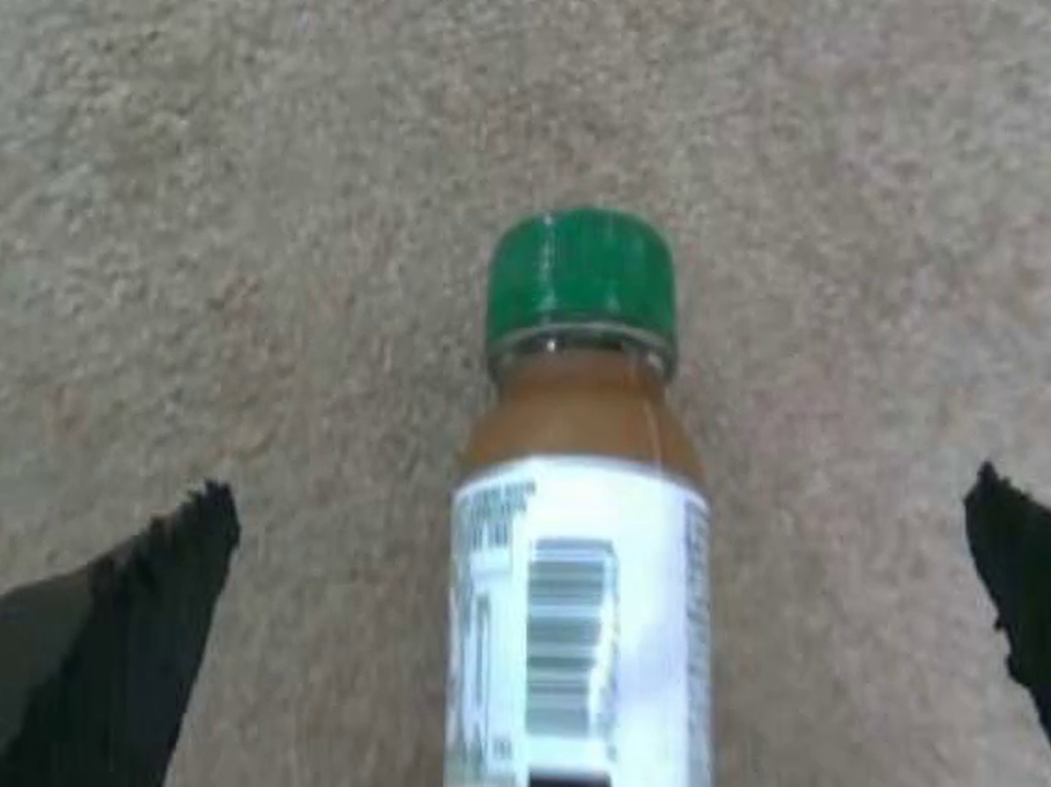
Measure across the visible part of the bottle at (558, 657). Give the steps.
True size ≈ 4.6 cm
Edges: (451, 657), (709, 657)
Size in the image = 709 - 451 = 258 px
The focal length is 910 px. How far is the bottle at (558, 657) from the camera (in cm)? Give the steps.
Distance from the camera = focal length · true size / size in the image = 910 · 4.6 / 258 = 16.2 cm
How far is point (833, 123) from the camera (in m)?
0.228
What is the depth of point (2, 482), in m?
0.192
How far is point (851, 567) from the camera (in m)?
0.211
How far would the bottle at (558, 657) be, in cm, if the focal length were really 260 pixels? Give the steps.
Distance from the camera = focal length · true size / size in the image = 260 · 4.6 / 258 = 4.6 cm
